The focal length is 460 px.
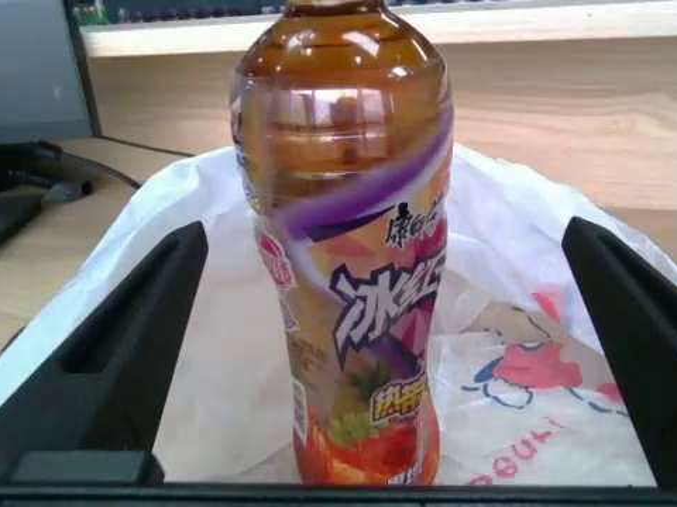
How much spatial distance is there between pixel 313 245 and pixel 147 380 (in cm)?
5.3

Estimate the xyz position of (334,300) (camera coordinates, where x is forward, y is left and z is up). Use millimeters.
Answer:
(133, 1, -14)

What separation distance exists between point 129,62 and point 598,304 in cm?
54.8

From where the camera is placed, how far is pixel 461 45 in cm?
40.6

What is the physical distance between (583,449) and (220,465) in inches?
6.94

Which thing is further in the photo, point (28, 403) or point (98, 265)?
point (98, 265)

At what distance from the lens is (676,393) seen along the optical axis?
0.251ft

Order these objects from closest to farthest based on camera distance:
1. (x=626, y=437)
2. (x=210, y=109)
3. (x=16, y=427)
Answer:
(x=16, y=427) < (x=626, y=437) < (x=210, y=109)

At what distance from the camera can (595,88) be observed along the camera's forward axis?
0.391m

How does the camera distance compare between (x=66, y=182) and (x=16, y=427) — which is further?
(x=66, y=182)

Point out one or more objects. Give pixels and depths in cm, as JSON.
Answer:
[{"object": "bag", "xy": [526, 366], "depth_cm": 27.0}, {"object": "bottle", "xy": [350, 268], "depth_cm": 12.5}]

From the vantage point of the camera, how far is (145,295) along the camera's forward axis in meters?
0.097

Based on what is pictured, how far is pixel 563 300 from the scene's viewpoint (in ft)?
0.866

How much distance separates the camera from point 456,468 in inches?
8.73

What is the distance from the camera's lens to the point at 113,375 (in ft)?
0.252

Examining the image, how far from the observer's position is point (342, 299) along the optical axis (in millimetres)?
132

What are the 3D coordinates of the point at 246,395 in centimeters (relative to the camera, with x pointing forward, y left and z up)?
(24.1, 4.8, -7.4)

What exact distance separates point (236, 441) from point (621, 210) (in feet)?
1.304
